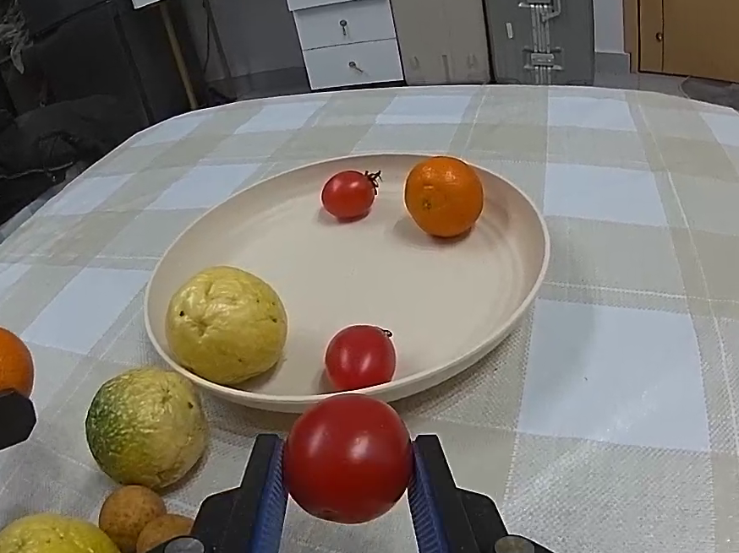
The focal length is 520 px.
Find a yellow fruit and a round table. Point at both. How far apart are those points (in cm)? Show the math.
Yellow fruit: at (227, 323), depth ≈ 18.5 cm
Round table: at (703, 385), depth ≈ 17.3 cm
Difference across the image ≈ 18.9 cm
Depth difference = 18.5 - 17.3 = 1.2 cm
Straight-line distance = √(difference across the image² + depth difference²) = √(18.9² + 1.2²) = 18.9 cm
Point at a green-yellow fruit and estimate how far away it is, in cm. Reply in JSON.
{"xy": [146, 429], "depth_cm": 16.3}
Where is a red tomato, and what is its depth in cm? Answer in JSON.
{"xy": [347, 458], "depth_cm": 10.6}
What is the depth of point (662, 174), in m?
0.297
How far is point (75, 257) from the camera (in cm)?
35.9
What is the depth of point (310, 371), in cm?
21.9
